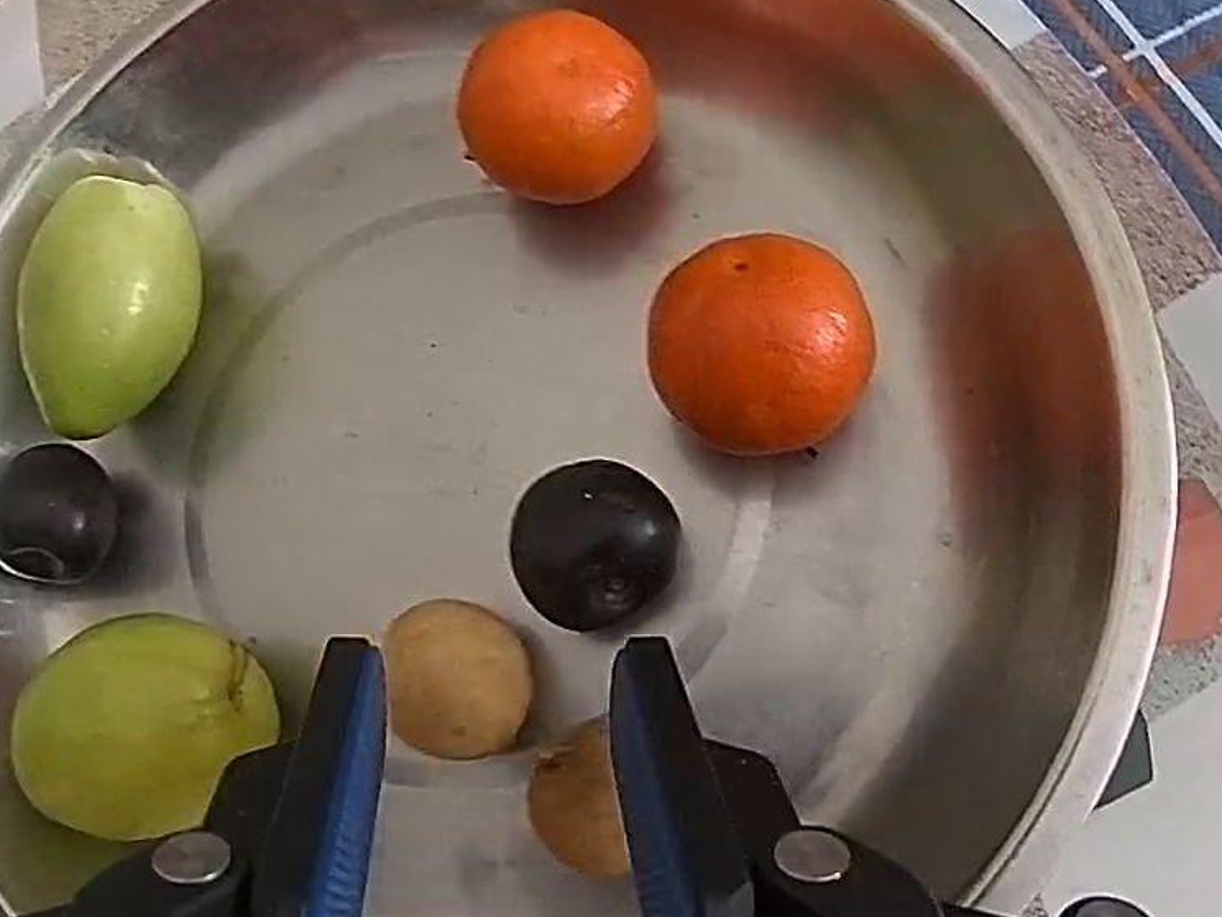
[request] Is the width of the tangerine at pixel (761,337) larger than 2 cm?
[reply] Yes
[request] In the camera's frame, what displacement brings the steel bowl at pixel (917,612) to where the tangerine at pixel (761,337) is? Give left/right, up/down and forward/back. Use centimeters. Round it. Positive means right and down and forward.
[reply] -3, -4, -1
